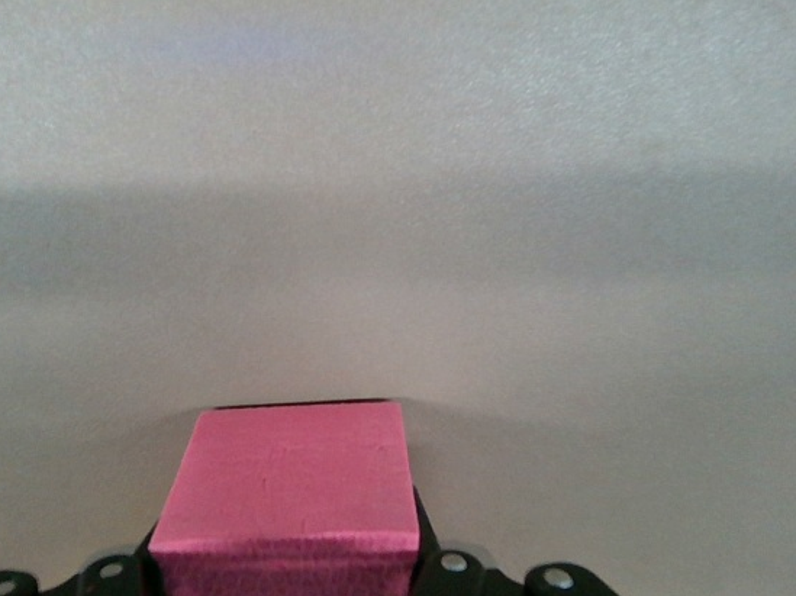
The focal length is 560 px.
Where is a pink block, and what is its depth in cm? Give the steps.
Location: (284, 545)
Opposite edges: (158, 524), (416, 524)
Apparent span = 416 − 158 = 258 px
True span ≈ 5.4 cm
Depth = focal length × true span ÷ apparent span = 560 × 5.4 ÷ 258 = 11.7 cm
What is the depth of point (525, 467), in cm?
17.9
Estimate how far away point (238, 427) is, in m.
0.157
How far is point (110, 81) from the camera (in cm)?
14.8
